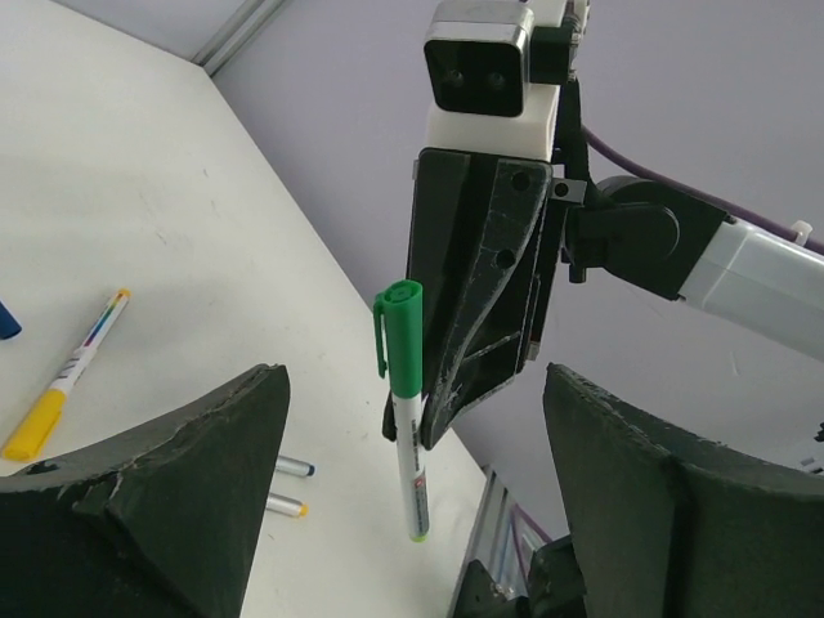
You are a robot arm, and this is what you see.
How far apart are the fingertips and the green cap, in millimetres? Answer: I'd put it at 21 millimeters.
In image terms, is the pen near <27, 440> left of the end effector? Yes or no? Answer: yes
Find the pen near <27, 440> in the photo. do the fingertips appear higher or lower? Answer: In the photo, the fingertips appear higher than the pen near <27, 440>.
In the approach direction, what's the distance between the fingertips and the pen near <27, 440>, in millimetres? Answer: 24 millimeters ahead.
